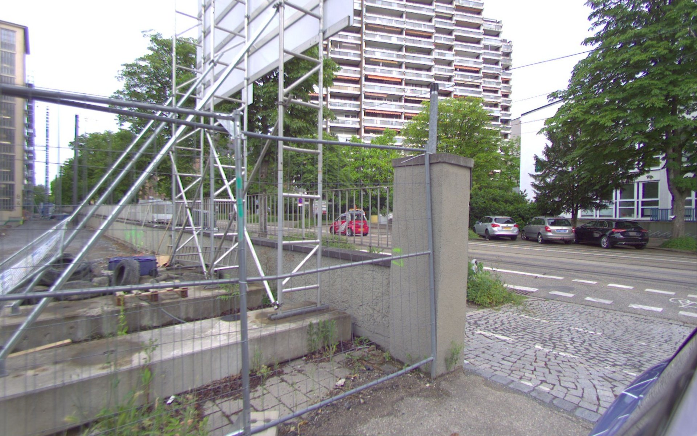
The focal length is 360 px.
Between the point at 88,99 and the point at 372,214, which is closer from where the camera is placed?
the point at 88,99

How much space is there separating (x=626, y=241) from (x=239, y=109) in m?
20.3

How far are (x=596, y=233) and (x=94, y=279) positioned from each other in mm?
22161

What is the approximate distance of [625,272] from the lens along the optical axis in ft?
32.2

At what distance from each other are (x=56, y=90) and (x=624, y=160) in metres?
27.4

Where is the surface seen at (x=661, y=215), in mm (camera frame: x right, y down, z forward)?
(22594, 112, 25626)

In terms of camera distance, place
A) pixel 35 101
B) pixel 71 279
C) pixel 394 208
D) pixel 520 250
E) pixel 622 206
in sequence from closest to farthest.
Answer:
pixel 35 101, pixel 394 208, pixel 71 279, pixel 520 250, pixel 622 206

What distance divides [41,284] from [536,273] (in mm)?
10591

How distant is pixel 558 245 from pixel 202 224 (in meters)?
17.6

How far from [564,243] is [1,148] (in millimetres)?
73547

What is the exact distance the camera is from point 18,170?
182ft

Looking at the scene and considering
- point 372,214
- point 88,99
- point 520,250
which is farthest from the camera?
point 520,250

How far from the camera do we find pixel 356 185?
4.30 meters

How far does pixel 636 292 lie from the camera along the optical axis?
770cm

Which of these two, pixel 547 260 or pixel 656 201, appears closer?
pixel 547 260

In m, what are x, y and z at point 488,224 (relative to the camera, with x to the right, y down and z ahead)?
(9.22, 0.64, 23.05)

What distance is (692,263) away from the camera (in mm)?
11789

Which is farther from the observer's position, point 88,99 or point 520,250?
point 520,250

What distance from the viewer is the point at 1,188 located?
54531 millimetres

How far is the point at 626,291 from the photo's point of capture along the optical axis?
781 centimetres

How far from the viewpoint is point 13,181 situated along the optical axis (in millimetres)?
55340

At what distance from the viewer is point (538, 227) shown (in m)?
20.8

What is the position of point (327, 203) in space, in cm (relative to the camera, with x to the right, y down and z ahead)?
(-21, -13, 478)
